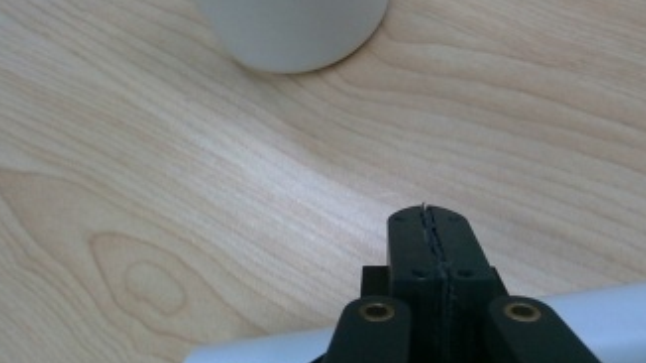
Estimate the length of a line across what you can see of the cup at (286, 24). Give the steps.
Actual span ~ 5.7 cm
Endpoints: (211, 24), (377, 24)
Span in pixels = 377 - 211 = 166 px
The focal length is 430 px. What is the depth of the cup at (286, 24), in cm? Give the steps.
Distance from the camera = focal length * actual span / span in pixels = 430 * 5.7 / 166 = 14.8 cm
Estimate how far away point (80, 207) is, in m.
0.151
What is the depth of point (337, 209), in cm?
13.7
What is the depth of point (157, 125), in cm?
16.1
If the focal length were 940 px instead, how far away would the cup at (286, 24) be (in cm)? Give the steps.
Distance from the camera = focal length * actual span / span in pixels = 940 * 5.7 / 166 = 32.3 cm
